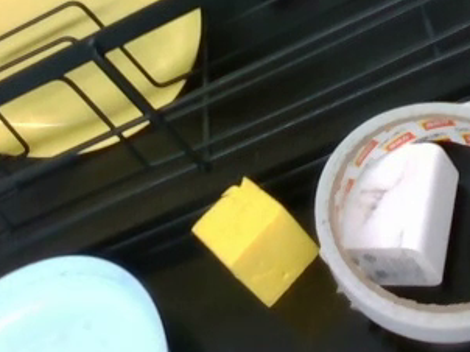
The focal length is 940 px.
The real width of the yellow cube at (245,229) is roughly 4.9cm.
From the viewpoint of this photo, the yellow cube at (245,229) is 41.9cm away.
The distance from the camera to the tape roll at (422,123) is 40.3cm.
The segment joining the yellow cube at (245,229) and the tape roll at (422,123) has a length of 9.1cm.
